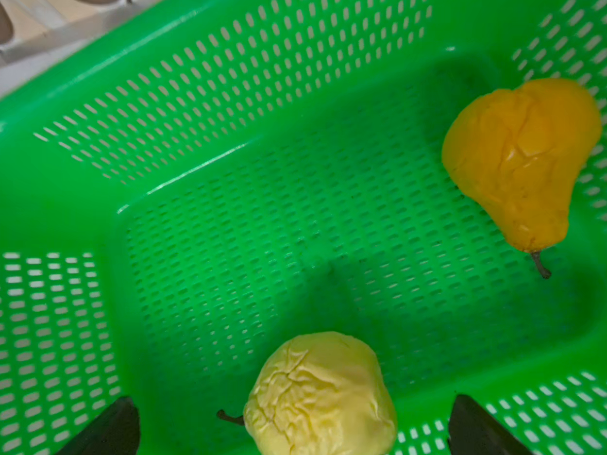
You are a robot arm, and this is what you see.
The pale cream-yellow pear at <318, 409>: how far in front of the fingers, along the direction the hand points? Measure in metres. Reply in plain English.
Along the gripper's pointing direction, the pale cream-yellow pear at <318, 409> lies ahead of the fingertips by 0.038 metres.

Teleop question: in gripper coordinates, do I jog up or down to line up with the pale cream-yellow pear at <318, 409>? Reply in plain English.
For pointing at the pale cream-yellow pear at <318, 409>, the required vertical shift in the gripper frame is down.

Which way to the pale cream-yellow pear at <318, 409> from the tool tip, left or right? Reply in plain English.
With the gripper as reference, the pale cream-yellow pear at <318, 409> sits to the right.

